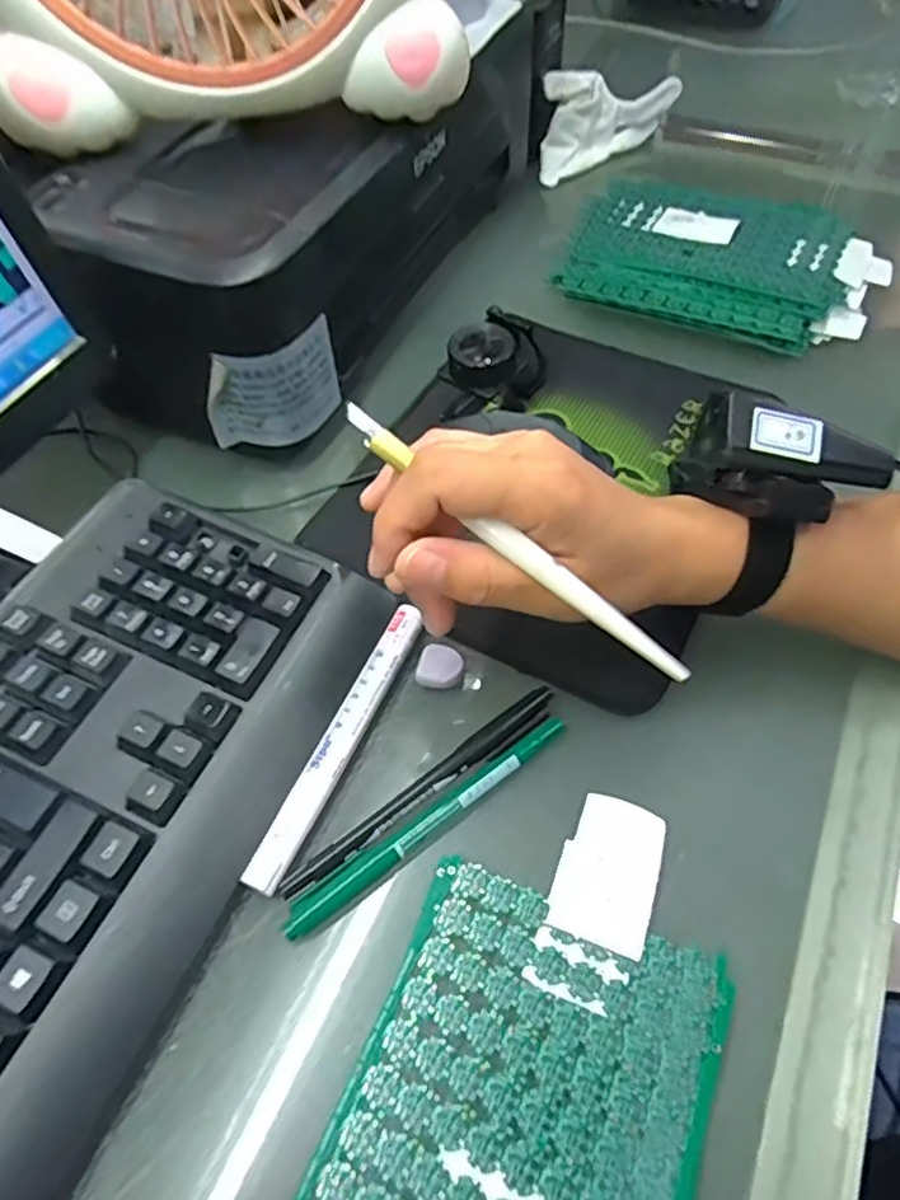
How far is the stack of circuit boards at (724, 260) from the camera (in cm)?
51.2
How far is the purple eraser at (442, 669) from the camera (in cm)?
33.8
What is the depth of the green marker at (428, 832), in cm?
29.8
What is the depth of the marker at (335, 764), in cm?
31.7
